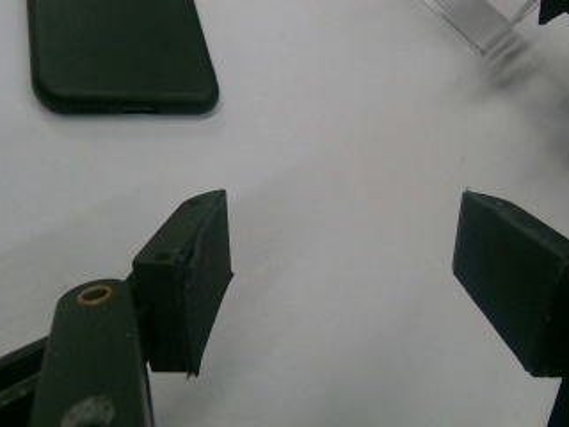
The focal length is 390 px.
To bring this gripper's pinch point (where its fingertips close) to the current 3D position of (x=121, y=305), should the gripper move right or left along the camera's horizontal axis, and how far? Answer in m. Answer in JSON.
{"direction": "left", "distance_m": 0.043}

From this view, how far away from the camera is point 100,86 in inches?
6.64

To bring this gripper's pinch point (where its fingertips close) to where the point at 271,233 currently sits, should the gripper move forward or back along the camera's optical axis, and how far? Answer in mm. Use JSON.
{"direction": "forward", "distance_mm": 64}

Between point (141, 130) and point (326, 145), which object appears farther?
point (326, 145)

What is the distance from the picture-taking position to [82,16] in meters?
0.182

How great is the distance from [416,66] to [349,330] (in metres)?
0.206

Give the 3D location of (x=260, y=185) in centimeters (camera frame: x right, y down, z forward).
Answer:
(-1.1, -1.3, 18.5)

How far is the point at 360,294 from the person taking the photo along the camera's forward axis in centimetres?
17.7

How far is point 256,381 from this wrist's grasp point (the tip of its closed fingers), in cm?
7.4

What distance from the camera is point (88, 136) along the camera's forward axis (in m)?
0.167

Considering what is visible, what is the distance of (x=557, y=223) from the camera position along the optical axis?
0.253 m

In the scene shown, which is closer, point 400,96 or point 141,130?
point 141,130

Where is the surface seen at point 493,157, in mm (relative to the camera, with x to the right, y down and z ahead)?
(146, -39, 261)

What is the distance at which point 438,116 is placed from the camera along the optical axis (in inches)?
10.25

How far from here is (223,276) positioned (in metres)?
0.099

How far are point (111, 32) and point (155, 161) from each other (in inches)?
2.64

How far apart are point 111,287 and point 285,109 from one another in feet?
0.528

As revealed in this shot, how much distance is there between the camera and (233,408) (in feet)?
0.454

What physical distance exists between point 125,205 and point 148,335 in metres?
0.099

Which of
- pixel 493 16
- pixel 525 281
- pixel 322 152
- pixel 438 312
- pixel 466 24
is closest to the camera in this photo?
pixel 525 281

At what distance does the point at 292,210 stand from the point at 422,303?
0.078 meters

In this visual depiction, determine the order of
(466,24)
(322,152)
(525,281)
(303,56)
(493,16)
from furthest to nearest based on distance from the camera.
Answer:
(493,16)
(466,24)
(303,56)
(322,152)
(525,281)

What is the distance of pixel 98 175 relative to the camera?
16.1 cm

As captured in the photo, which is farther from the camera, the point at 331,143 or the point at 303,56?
the point at 303,56

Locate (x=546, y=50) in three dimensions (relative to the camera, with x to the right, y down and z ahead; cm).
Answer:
(26.4, -16.4, 37.3)

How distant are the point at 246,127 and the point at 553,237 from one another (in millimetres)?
151

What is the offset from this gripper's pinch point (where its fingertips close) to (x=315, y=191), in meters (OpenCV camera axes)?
(0.000, -0.013, 0.084)
